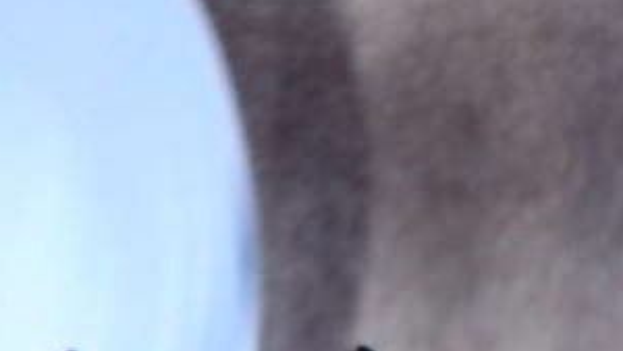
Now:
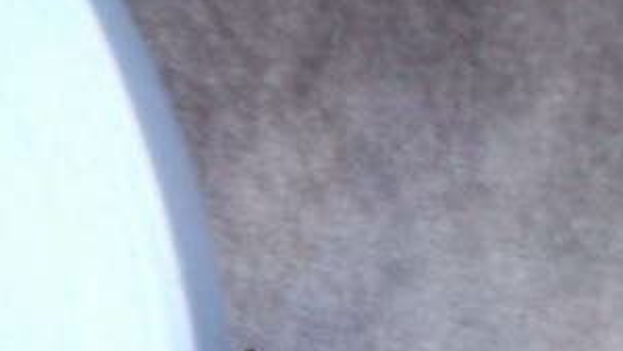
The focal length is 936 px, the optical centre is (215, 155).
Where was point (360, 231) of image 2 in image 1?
out of view
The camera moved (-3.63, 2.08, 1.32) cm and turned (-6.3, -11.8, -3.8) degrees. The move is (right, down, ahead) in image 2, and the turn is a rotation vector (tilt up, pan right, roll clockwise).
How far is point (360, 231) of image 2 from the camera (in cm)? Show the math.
In image 1: out of view, so can't triangulate
Estimated depth ≈ 19.7 cm
